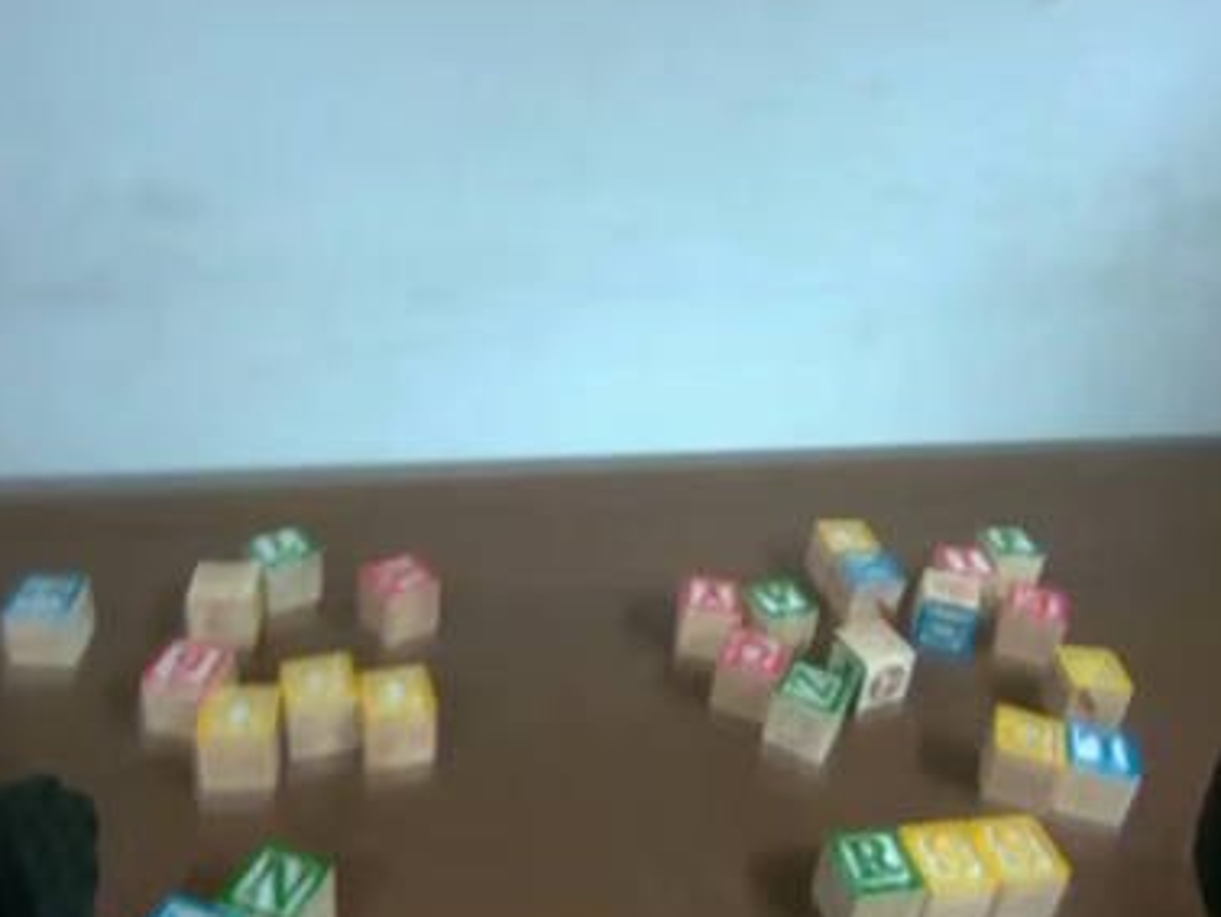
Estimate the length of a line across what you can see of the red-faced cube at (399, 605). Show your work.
Real size ≈ 4.4 cm
Edges: (399, 555), (399, 643)
Apparent size = 643 − 555 = 88 px
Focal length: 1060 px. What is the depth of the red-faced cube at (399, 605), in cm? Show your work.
Distance = focal length × real size / apparent size = 1060 × 4.4 / 88 = 53.0 cm
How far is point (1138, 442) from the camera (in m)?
0.849
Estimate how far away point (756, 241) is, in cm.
68.1
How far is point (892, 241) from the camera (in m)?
0.708
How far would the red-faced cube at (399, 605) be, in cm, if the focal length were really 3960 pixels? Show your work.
Distance = focal length × real size / apparent size = 3960 × 4.4 / 88 = 198.0 cm
